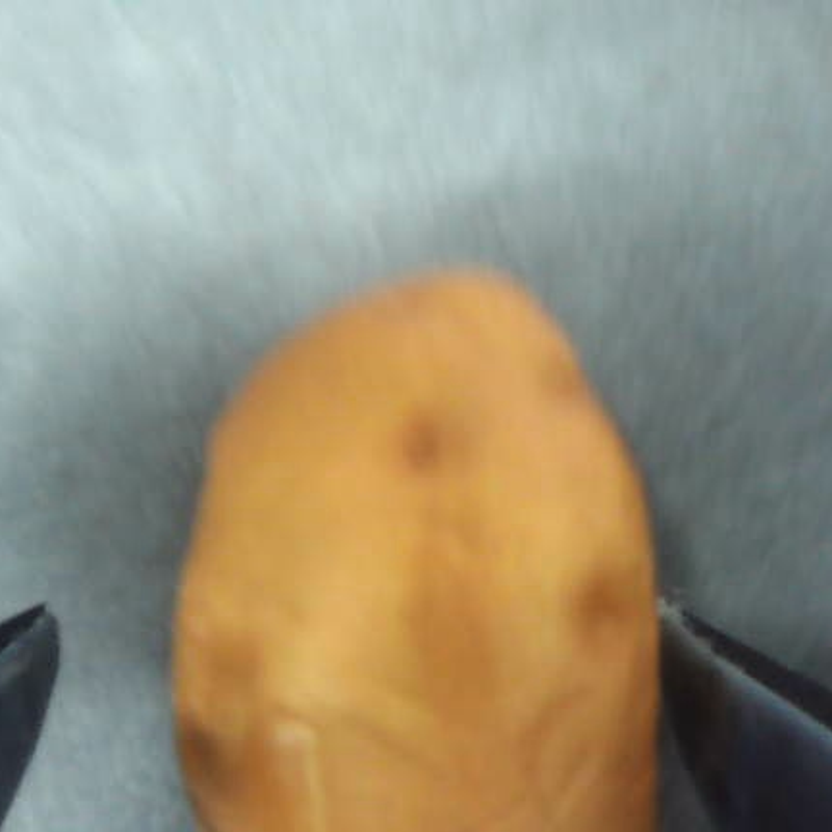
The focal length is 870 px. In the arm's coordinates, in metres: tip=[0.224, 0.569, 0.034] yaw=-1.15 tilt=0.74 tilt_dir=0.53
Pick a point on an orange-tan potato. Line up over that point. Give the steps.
Orange-tan potato: at (416, 619)
Spot straight below the gripper: (370, 627)
Gap right in the picture ≈ 0.008 m
Gap up in the picture ≈ -0.006 m
Picture right, in the arm's axes = (cos(yaw), sin(yaw)) = (cos(-1.15), sin(-1.15)) = (0.408, -0.913)
Picture up, in the arm's axes = (-sin(yaw), cos(yaw)) = (0.913, 0.408)
Move = gap right × picture right + gap up × picture up = 0.008 × (0.408, -0.913) + (-0.006) × (0.913, 0.408) = (-0.002, -0.010) m
Goal = tip + move = (0.224, 0.569) + (-0.002, -0.010) = (0.222, 0.559) m
Length of the move = √((-0.002)² + (-0.010)²) = 0.010 m
Lined up to begin with (within 0.02 m)? 0.010 < 0.02, so yes
